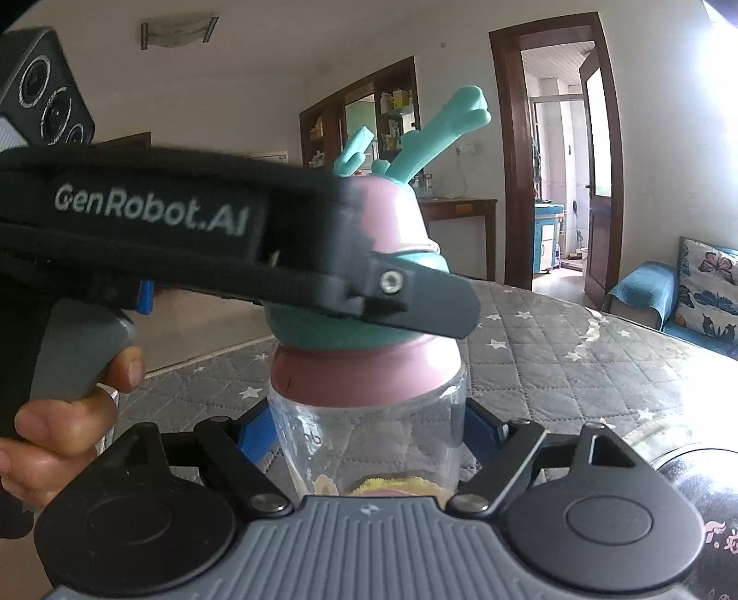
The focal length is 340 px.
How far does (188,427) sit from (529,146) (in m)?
2.832

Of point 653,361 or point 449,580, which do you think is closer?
point 449,580

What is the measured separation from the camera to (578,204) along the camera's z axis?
11.874 feet

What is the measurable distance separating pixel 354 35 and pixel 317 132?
1610mm

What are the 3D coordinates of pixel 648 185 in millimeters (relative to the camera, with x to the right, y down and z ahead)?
(1665, -808, 1421)

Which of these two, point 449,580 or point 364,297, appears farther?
point 364,297

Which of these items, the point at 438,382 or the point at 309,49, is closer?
the point at 438,382

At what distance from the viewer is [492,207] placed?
2.425 metres

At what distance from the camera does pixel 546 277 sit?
326.3 centimetres

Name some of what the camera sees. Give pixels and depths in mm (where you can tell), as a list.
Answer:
- clear container (369,434)
- open doorway (558,161): 3570 mm

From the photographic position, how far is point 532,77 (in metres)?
3.112

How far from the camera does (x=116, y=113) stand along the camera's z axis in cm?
271.0

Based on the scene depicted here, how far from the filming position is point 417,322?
99 millimetres

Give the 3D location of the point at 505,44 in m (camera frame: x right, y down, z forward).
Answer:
(1.045, -2.113, 1.832)

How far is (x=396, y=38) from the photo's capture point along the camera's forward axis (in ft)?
8.507

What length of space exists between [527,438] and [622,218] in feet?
7.485

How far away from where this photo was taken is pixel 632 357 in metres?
0.377

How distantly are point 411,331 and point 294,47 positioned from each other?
4327mm
